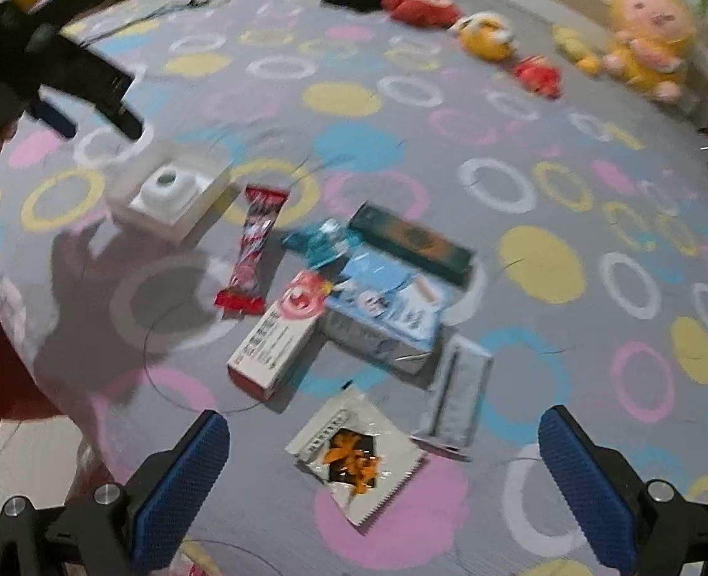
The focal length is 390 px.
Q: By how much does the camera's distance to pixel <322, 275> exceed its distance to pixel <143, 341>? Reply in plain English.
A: Something like 2.5 in.
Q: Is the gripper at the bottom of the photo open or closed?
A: The gripper is open, with its two fingers held apart.
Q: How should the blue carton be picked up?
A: Grip opposite sides gently, without crushing it.
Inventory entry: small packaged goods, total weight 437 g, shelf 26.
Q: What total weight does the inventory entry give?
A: The entry gives a total weight of 437 g.
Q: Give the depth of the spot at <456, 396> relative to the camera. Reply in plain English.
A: I'd estimate 11.1 in.
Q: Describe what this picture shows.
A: An open gripper faces a group of small boxes and packets on a grey sheet patterned with colourful circles, with several soft toys along the far edge.
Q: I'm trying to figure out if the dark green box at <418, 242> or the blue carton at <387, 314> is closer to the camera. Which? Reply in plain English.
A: The blue carton is closer to the camera.
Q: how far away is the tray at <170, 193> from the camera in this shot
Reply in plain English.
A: Looks like 13.2 in.
